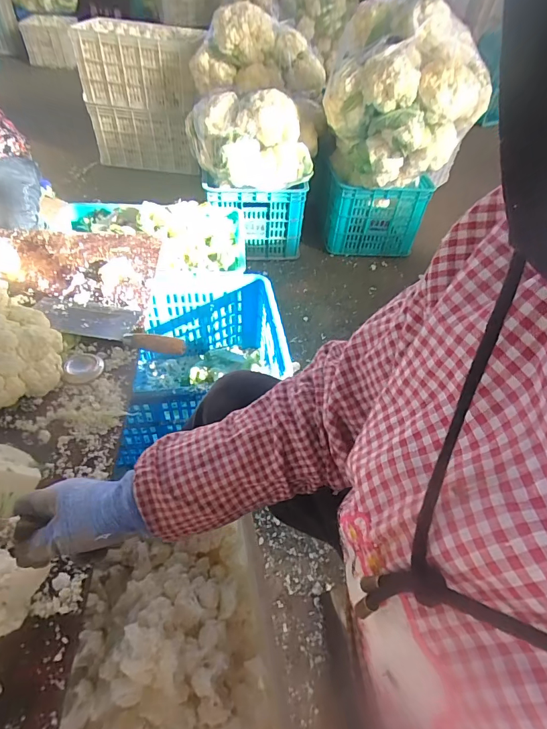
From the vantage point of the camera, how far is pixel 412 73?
1.04 metres

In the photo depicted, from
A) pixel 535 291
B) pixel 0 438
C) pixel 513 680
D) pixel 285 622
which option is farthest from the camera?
pixel 285 622

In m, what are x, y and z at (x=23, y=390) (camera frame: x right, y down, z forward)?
(-0.336, 0.036, 0.526)

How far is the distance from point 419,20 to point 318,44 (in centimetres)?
155.1

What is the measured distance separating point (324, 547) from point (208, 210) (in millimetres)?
908

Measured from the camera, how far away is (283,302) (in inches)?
50.98

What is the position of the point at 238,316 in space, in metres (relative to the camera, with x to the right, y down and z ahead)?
(-0.093, -0.126, 1.028)

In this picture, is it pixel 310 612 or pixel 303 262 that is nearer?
pixel 310 612

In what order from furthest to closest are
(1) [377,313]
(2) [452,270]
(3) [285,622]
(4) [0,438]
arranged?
(3) [285,622], (4) [0,438], (1) [377,313], (2) [452,270]

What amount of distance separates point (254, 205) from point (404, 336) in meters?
1.12

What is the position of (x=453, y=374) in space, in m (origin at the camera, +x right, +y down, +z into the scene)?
(0.090, 0.005, 0.195)

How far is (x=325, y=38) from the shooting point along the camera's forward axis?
228.0cm

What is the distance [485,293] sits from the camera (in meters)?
0.19

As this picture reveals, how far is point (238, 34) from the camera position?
1.14 metres

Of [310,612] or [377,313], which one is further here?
[310,612]

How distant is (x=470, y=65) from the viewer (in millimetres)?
1050

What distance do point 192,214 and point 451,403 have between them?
987 mm

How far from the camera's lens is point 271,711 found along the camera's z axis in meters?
0.44

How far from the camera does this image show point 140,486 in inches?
13.42

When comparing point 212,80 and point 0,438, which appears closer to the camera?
point 0,438

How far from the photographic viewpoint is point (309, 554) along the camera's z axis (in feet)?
2.55

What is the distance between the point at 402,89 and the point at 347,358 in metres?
1.03

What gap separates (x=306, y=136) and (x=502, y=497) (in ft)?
4.23
